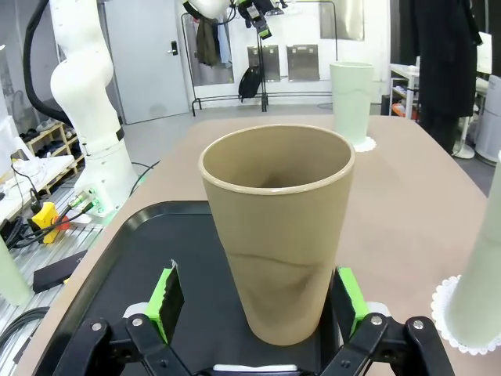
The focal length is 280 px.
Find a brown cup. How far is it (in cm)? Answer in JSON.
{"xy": [275, 227], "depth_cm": 13.0}
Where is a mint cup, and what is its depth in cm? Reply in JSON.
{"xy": [481, 291], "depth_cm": 15.5}
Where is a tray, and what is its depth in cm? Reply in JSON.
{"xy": [126, 270], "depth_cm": 30.1}
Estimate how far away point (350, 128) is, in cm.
51.4
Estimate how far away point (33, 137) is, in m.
2.103
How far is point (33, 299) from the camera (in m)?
0.432
